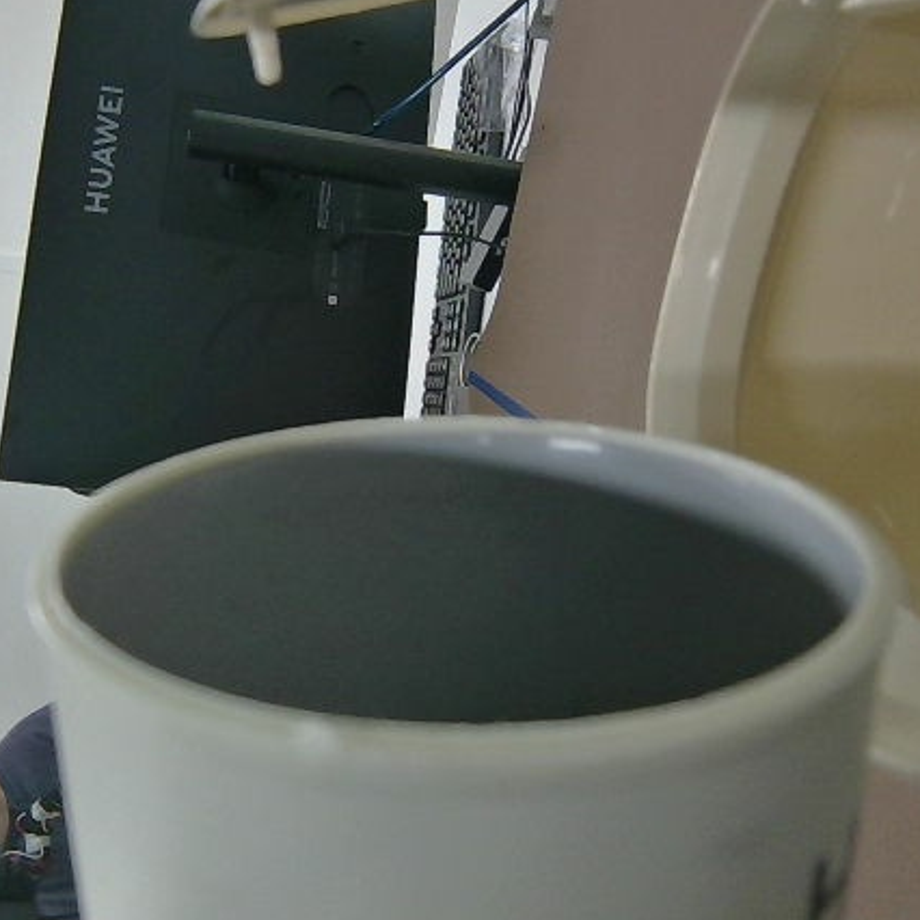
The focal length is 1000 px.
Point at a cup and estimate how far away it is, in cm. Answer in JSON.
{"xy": [435, 687], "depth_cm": 14.1}
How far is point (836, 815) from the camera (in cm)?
9.1
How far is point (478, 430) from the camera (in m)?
0.139
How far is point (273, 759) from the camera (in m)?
0.072
